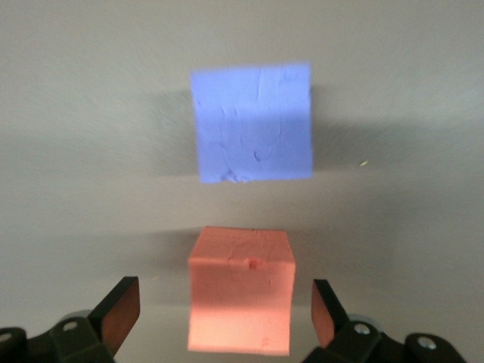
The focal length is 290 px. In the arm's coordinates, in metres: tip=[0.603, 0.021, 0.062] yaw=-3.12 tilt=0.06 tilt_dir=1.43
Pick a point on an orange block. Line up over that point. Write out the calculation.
Orange block: at (243, 268)
Going straight down, the gripper lands at: (227, 288)
Error right in the image ≈ 0.009 m
Error up in the image ≈ 0.012 m
Image right, in the arm's axes = (cos(yaw), sin(yaw)) = (cos(-3.12), sin(-3.12)) = (-1.000, -0.022)
Image up, in the arm's axes = (-sin(yaw), cos(yaw)) = (0.022, -1.000)
Move = error right · image right + error up · image up = 0.009 · (-1.000, -0.022) + 0.012 · (0.022, -1.000) = (-0.009, -0.012) m
Goal = tip + move = (0.603, 0.021) + (-0.009, -0.012) = (0.594, 0.009) m
Length of the move = √((-0.009)² + (-0.012)²) = 0.015 m
Lined up already (within 0.02 m)? 0.015 < 0.02, so yes
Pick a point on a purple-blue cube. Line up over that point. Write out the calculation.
Purple-blue cube: at (252, 110)
Going straight down, the gripper lands at: (227, 288)
Error right in the image ≈ 0.016 m
Error up in the image ≈ 0.102 m
Image right, in the arm's axes = (cos(yaw), sin(yaw)) = (cos(-3.12), sin(-3.12)) = (-1.000, -0.022)
Image up, in the arm's axes = (-sin(yaw), cos(yaw)) = (0.022, -1.000)
Move = error right · image right + error up · image up = 0.016 · (-1.000, -0.022) + 0.102 · (0.022, -1.000) = (-0.014, -0.102) m
Goal = tip + move = (0.603, 0.021) + (-0.014, -0.102) = (0.589, -0.081) m
Length of the move = √((-0.014)² + (-0.102)²) = 0.103 m
Lined up already (within 0.02 m)? 0.103 ≥ 0.02, so no
